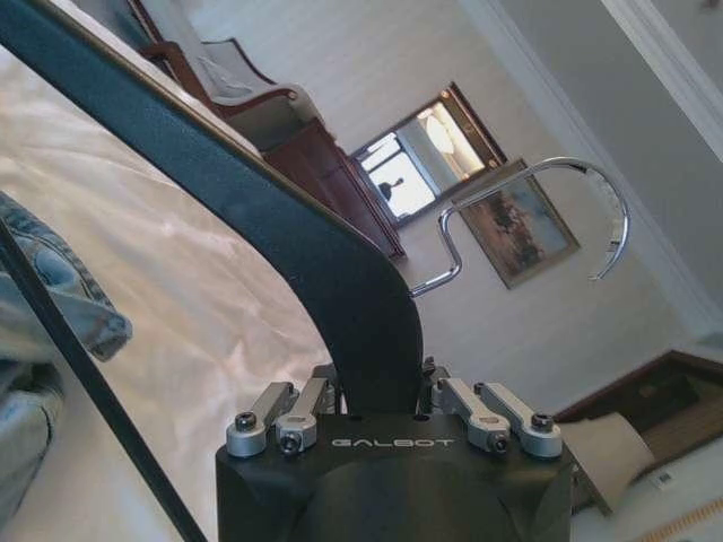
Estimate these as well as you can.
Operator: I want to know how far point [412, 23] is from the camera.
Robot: around 349.1 cm
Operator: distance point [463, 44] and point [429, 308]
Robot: around 207.5 cm
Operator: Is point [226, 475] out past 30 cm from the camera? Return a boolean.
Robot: false
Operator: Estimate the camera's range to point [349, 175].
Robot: around 306.0 cm
